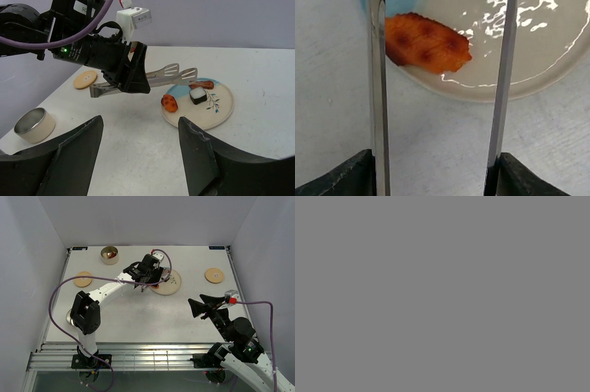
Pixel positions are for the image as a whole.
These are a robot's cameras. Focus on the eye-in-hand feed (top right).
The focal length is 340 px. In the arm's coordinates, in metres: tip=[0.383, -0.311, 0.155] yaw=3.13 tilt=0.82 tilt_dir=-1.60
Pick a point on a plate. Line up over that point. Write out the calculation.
Plate: at (564, 24)
Where the gripper would land: (439, 130)
Offset right in the image ≈ 0.102 m
Offset up in the image ≈ 0.088 m
Image right, in the arm's axes = (cos(yaw), sin(yaw)) = (cos(3.13), sin(3.13)) = (-1.000, 0.012)
Image up, in the arm's axes = (-sin(yaw), cos(yaw)) = (-0.012, -1.000)
Move = offset right · image right + offset up · image up = 0.102 · (-1.000, 0.012) + 0.088 · (-0.012, -1.000) = (-0.103, -0.087) m
New position = tip + move = (0.383, -0.311) + (-0.103, -0.087) = (0.280, -0.398) m
Distance to move = √((-0.103)² + (-0.087)²) = 0.135 m
Lined up already (within 0.02 m)? 0.135 ≥ 0.02, so no
